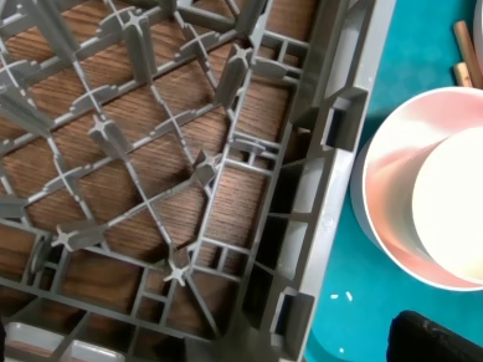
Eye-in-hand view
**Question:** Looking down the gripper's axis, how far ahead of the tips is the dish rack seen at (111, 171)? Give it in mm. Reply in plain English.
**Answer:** Moving straight along its axis, the tool tip reaches the level of the dish rack seen at (111, 171) after 177 millimeters.

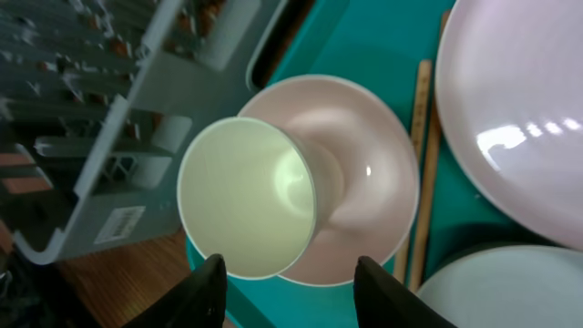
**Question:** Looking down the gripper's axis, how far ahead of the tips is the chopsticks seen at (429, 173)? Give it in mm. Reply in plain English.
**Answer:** Moving straight along its axis, the tool tip reaches the level of the chopsticks seen at (429, 173) after 92 millimeters.

